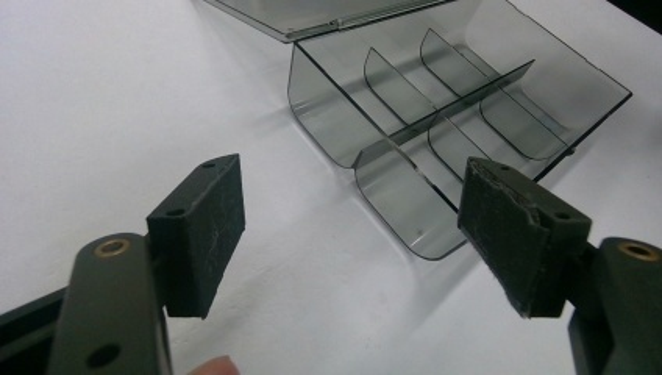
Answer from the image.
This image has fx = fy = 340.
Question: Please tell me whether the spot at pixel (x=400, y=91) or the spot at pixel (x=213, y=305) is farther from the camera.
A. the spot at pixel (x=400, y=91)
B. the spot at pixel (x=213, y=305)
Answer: A.

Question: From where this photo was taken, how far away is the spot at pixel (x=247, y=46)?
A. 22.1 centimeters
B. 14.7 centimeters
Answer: A.

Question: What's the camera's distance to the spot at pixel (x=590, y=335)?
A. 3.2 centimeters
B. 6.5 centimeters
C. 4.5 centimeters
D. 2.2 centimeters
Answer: B.

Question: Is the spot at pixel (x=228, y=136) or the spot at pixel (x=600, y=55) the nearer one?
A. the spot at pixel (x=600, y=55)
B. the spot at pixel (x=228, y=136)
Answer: B.

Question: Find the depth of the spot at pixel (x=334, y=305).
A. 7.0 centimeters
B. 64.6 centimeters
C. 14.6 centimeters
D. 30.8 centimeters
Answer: C.

